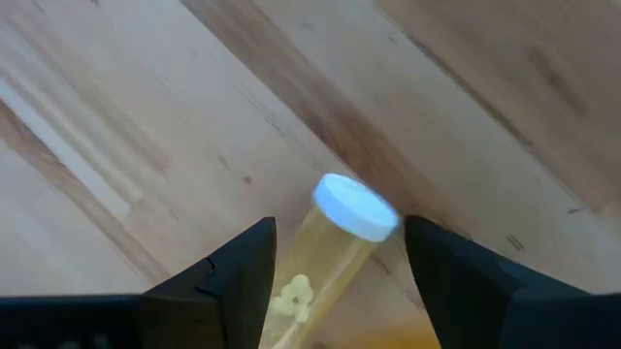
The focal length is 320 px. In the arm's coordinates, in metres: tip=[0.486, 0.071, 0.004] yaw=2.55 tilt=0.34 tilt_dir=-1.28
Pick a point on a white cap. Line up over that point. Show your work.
White cap: at (350, 204)
Spot straight below the gripper: (347, 228)
Gap right in the image: about 0.001 m
Gap up in the image: about 0.011 m
Image right, in the arm's axes = (cos(yaw), sin(yaw)) = (cos(2.55), sin(2.55)) = (-0.830, 0.558)
Image up, in the arm's axes = (-sin(yaw), cos(yaw)) = (-0.558, -0.830)
Move = gap right * image right + gap up * image up = 0.001 * (-0.830, 0.558) + 0.011 * (-0.558, -0.830) = (-0.007, -0.009) m
Target = tip + move = (0.486, 0.071) + (-0.007, -0.009) = (0.479, 0.062) m
Length of the move = sqrt((-0.007)^2 + (-0.009)^2) = 0.011 m
Lined up to begin with (within 0.02 m)? 0.011 < 0.02, so yes
